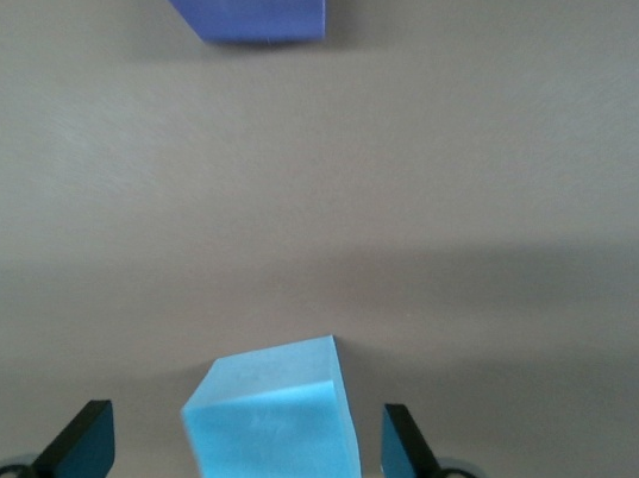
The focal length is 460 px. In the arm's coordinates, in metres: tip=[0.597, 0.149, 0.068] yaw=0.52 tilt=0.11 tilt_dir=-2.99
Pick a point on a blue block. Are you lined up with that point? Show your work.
Blue block: pixel (276, 441)
Spot straight below the gripper: (254, 408)
Gap right in the picture ≈ 0.008 m
Gap up in the picture ≈ -0.012 m
Picture right, in the arm's axes = (cos(yaw), sin(yaw)) = (cos(0.52), sin(0.52)) = (0.868, 0.497)
Picture up, in the arm's axes = (-sin(yaw), cos(yaw)) = (-0.497, 0.868)
Move = gap right · picture right + gap up · picture up = 0.008 · (0.868, 0.497) + (-0.012) · (-0.497, 0.868) = (0.013, -0.006) m
Goal = tip + move = (0.597, 0.149) + (0.013, -0.006) = (0.610, 0.143) m
Distance to move = √(0.013² + (-0.006)²) = 0.014 m
Lined up (within 0.02 m)? 0.014 < 0.02, so yes
